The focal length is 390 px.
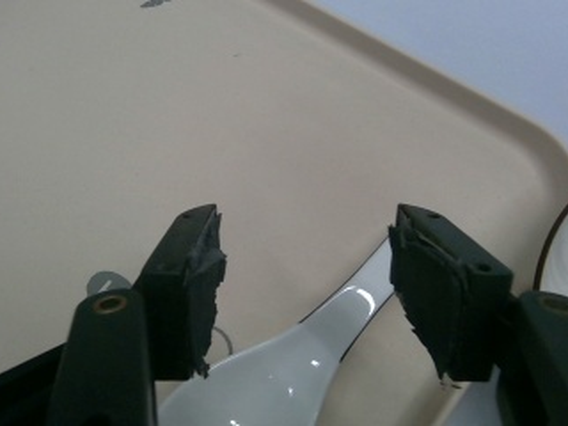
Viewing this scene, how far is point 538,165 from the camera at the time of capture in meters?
0.177

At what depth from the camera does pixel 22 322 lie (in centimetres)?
15.1

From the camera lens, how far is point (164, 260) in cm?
7.3

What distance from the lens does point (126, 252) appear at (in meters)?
0.163

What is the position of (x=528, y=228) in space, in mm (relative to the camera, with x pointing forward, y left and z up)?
(165, -103, -6)

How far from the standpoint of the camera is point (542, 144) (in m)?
0.177

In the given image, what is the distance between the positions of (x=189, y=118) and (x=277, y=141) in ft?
0.159

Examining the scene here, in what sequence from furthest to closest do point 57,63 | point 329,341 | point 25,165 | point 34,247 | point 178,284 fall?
point 57,63 > point 25,165 > point 34,247 > point 329,341 > point 178,284

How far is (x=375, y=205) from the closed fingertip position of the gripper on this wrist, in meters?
0.069

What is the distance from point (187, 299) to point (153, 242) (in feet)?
0.337

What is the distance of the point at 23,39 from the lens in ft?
0.751

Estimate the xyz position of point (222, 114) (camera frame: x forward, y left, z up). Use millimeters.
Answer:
(198, 32, 51)

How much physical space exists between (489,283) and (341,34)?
0.187 m

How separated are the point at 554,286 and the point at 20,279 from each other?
20.8 centimetres

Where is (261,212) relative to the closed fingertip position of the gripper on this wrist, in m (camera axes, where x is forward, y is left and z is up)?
(0.059, 0.016, 0.007)

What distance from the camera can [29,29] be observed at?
233 millimetres

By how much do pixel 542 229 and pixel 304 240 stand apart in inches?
3.95

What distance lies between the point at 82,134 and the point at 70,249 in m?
0.064

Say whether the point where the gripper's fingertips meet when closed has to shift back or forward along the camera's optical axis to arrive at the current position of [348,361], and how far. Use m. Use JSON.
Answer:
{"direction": "forward", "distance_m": 0.029}

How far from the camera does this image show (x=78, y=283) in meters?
0.157

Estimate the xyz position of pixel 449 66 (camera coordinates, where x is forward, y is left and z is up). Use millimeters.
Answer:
(214, -91, 81)

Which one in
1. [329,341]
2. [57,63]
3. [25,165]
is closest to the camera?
[329,341]

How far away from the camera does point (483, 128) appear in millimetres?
189

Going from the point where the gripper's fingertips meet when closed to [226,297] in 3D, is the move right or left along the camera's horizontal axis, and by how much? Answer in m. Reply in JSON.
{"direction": "left", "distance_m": 0.029}

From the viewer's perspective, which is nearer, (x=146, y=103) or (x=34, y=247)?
(x=34, y=247)

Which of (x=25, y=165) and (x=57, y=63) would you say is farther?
(x=57, y=63)

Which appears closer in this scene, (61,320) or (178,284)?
(178,284)
